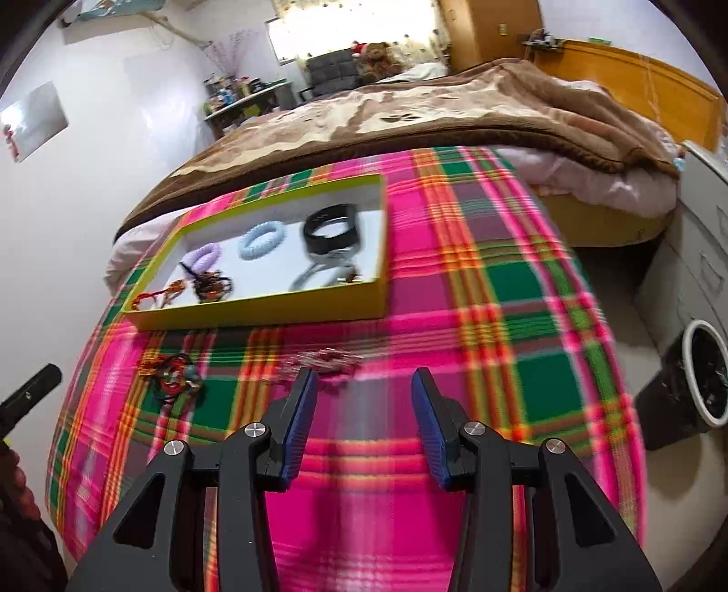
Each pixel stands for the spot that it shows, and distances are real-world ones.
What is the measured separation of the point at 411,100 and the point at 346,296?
3.776 ft

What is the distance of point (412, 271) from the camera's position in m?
0.198

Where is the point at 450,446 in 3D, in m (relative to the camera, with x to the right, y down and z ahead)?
(0.025, 0.040, 0.070)

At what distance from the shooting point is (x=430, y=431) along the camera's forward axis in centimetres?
8.5

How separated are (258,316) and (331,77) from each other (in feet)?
8.268

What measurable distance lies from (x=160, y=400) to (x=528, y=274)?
0.296 metres

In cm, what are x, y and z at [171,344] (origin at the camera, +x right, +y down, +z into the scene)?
(-17.6, 3.5, 21.3)

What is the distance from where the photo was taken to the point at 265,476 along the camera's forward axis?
0.205 ft

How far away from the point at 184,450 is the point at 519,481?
0.098 metres

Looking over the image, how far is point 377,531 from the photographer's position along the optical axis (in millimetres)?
99

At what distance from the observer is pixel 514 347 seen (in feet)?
0.468

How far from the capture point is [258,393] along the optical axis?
162 mm

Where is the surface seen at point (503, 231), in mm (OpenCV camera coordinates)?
(115, -61, 203)

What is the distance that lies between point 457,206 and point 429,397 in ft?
0.660

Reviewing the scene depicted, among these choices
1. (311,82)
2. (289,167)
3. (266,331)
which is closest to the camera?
(266,331)

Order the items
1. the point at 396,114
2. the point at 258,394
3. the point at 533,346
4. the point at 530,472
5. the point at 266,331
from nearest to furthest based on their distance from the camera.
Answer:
the point at 530,472 → the point at 533,346 → the point at 258,394 → the point at 266,331 → the point at 396,114

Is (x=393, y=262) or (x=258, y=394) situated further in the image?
(x=393, y=262)

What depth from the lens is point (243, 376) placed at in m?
0.173

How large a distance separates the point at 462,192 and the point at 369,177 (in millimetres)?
94

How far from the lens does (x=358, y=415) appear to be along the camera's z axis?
14.1cm

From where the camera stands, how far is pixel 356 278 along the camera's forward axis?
0.670 ft

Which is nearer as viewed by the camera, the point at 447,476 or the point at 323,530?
the point at 447,476

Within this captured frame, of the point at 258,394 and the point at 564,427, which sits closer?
the point at 564,427
